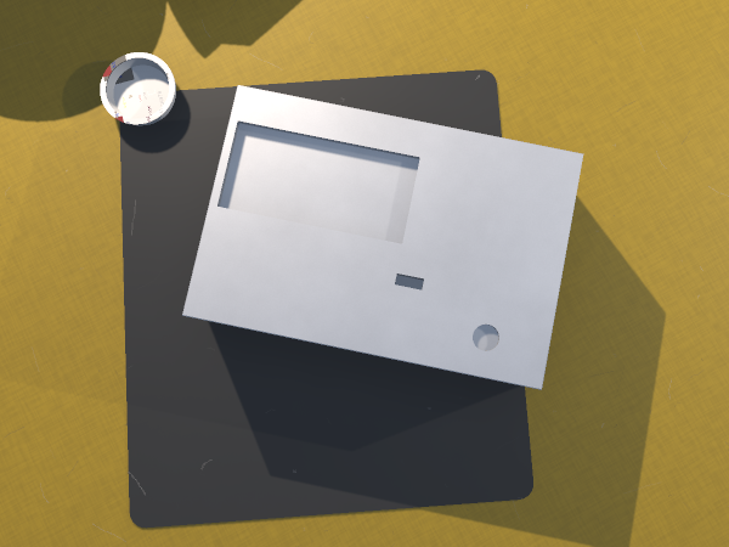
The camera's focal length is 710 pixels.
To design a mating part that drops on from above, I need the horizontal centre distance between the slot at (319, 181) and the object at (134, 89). around 15 cm
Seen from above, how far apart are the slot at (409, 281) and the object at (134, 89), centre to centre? around 23 cm
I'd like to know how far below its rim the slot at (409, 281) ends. around 1 cm
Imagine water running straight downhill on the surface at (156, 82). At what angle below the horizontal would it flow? around 0°
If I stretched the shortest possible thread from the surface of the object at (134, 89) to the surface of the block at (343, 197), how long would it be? around 5 cm
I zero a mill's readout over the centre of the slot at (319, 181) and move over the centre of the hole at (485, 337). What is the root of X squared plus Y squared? around 14 cm
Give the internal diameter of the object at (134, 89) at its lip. around 4 cm
